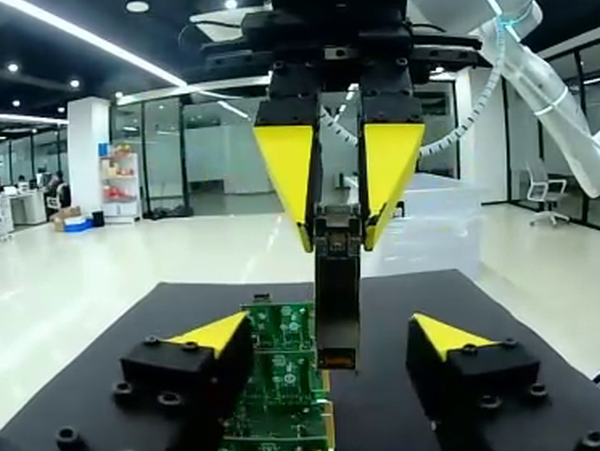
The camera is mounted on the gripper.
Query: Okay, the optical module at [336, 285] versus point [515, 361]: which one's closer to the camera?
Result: Point [515, 361]
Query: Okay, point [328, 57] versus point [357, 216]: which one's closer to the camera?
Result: Point [357, 216]
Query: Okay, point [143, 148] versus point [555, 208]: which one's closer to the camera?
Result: Point [555, 208]
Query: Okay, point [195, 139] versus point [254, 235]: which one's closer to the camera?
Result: Point [254, 235]
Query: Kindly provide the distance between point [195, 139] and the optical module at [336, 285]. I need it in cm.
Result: 596 cm
